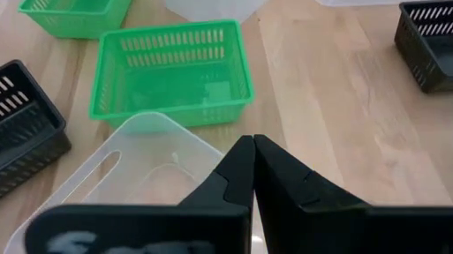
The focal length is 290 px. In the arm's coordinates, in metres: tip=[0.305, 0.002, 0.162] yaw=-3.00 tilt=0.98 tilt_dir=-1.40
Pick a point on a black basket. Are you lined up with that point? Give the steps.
Black basket: pixel (3, 139)
Where the gripper would land if it went straight down: (244, 233)
Error right in the picture ~ -0.251 m
Error up in the picture ~ 0.090 m
Picture right, in the arm's axes = (cos(yaw), sin(yaw)) = (cos(-3.00), sin(-3.00)) = (-0.990, -0.141)
Picture up, in the arm's axes = (-sin(yaw), cos(yaw)) = (0.141, -0.990)
Move = error right * picture right + error up * picture up = -0.251 * (-0.990, -0.141) + 0.090 * (0.141, -0.990) = (0.261, -0.054) m
New position = tip + move = (0.305, 0.002) + (0.261, -0.054) = (0.566, -0.052) m
Distance to move = sqrt(0.261**2 + (-0.054)**2) = 0.267 m
Lined up (within 0.02 m)? 0.267 >= 0.02, so no
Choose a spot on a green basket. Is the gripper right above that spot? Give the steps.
Green basket: pixel (76, 3)
Where the gripper would land if it went straight down: (244, 233)
Error right in the picture ~ -0.237 m
Error up in the picture ~ 0.314 m
Picture right, in the arm's axes = (cos(yaw), sin(yaw)) = (cos(-3.00), sin(-3.00)) = (-0.990, -0.141)
Picture up, in the arm's axes = (-sin(yaw), cos(yaw)) = (0.141, -0.990)
Move = error right * picture right + error up * picture up = -0.237 * (-0.990, -0.141) + 0.314 * (0.141, -0.990) = (0.279, -0.277) m
New position = tip + move = (0.305, 0.002) + (0.279, -0.277) = (0.584, -0.275) m
Distance to move = sqrt(0.279**2 + (-0.277)**2) = 0.393 m
Lined up (within 0.02 m)? 0.393 >= 0.02, so no
